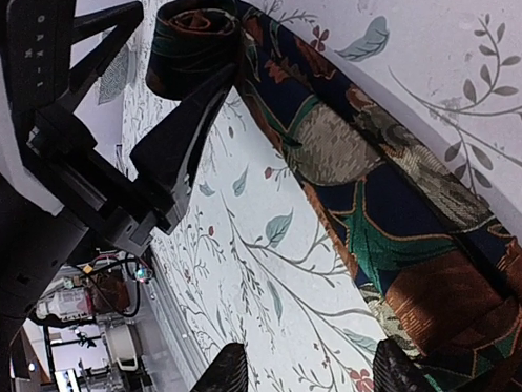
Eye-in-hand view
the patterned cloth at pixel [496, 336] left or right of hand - Right
